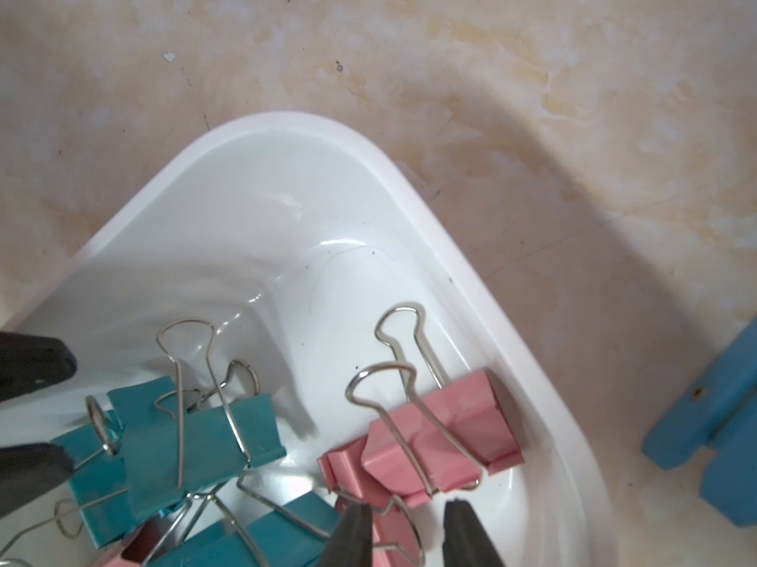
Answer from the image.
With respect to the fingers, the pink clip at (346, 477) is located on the left.
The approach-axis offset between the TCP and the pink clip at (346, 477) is 3.6 cm.
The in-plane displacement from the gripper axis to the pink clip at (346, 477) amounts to 2.2 cm left and 2.1 cm down.
